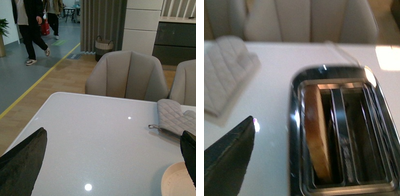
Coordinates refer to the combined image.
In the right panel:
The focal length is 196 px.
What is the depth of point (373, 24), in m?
0.724
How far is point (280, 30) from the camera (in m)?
0.784
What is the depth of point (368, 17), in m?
0.722
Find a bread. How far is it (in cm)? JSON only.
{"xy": [316, 132], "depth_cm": 23.3}
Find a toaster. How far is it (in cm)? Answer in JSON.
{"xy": [295, 122], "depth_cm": 28.4}
